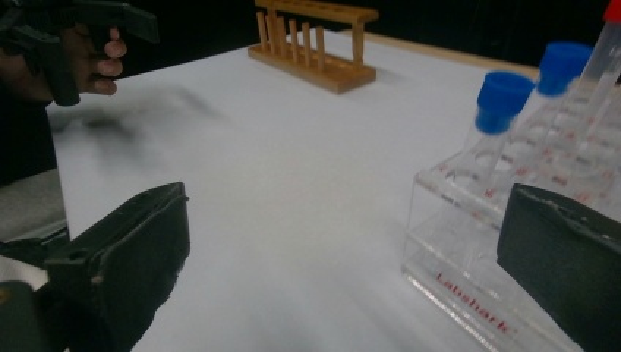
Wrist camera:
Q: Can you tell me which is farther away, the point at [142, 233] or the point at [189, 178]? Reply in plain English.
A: The point at [189, 178] is more distant.
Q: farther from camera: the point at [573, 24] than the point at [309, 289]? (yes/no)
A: yes
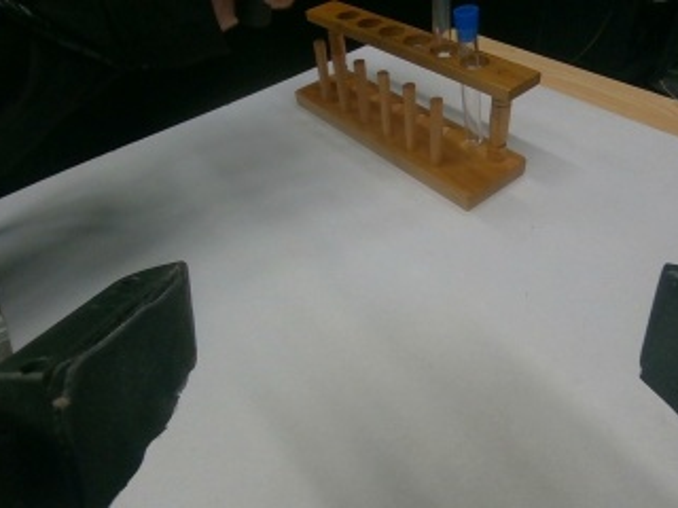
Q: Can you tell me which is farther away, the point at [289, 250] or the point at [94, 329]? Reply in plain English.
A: The point at [289, 250] is more distant.
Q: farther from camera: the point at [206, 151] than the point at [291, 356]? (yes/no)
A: yes
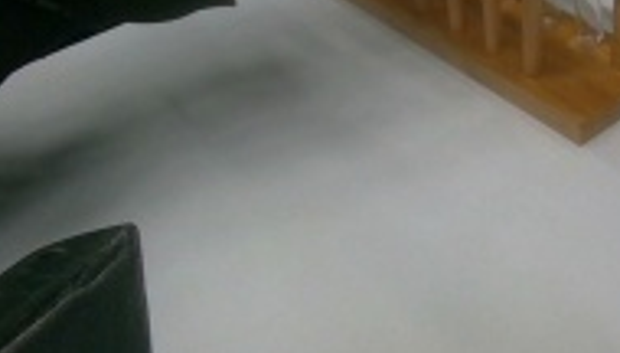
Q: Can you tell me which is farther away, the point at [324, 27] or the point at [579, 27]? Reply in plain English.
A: The point at [324, 27] is more distant.
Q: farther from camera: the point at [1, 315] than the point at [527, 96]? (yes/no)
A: no
